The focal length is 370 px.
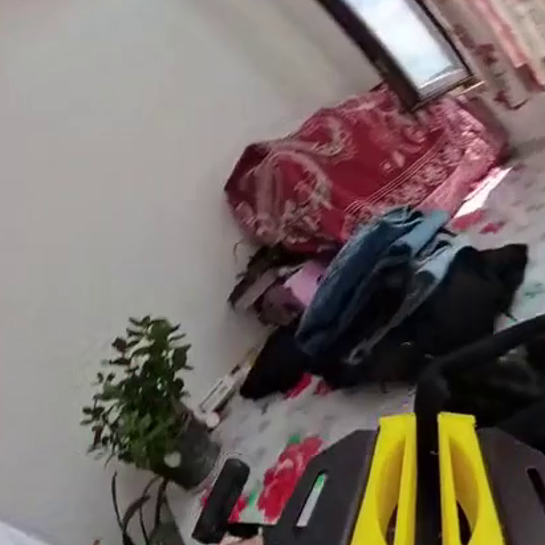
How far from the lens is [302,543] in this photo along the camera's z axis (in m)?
0.064

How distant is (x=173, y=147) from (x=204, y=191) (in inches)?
10.49

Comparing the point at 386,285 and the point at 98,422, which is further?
the point at 98,422

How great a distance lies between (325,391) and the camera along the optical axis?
35.66 inches

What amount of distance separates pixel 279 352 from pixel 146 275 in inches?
28.66

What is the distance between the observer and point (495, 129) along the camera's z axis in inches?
62.08

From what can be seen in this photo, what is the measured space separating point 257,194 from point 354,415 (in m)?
1.057

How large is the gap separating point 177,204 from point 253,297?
576 millimetres

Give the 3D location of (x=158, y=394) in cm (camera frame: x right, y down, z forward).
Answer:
(-34.0, 31.9, 105.2)

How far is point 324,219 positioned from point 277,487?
2.733 ft

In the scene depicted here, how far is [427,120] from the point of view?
1522mm

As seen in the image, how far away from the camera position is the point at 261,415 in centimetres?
110.3

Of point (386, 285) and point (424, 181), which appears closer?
point (386, 285)

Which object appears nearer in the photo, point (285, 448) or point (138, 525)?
point (285, 448)

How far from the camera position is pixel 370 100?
4.950ft

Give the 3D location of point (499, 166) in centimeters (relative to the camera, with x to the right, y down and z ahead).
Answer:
(95.4, -55.8, 153.1)

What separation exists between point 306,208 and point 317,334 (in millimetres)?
602

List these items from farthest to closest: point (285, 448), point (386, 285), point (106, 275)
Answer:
point (106, 275) → point (285, 448) → point (386, 285)

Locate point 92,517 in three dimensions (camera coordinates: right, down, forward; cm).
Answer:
(-82.4, 87.7, 128.2)

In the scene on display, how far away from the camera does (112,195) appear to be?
5.383 feet

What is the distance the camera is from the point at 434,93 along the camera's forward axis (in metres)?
1.492

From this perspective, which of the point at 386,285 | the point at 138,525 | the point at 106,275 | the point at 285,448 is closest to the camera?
the point at 386,285

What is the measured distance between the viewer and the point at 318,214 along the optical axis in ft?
4.118
